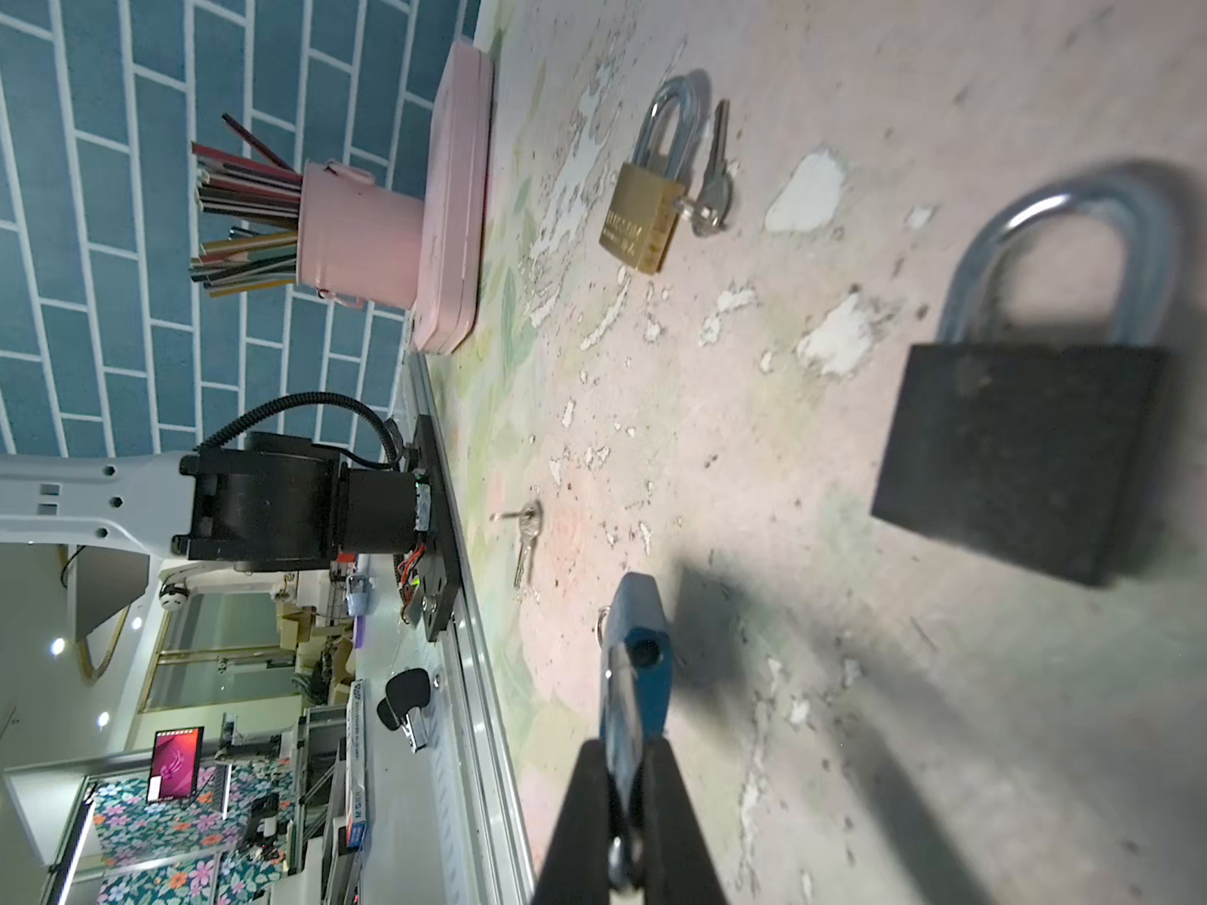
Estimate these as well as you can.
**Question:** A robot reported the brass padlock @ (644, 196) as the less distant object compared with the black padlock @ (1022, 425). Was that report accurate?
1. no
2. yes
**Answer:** 1

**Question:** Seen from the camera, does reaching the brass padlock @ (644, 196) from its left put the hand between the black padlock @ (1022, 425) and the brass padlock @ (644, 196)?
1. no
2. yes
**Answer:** 1

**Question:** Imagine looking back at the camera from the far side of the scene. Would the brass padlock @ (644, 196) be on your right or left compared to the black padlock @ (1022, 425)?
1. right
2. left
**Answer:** 1

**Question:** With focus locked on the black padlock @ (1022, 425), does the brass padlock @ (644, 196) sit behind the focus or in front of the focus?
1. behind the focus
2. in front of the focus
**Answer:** 1

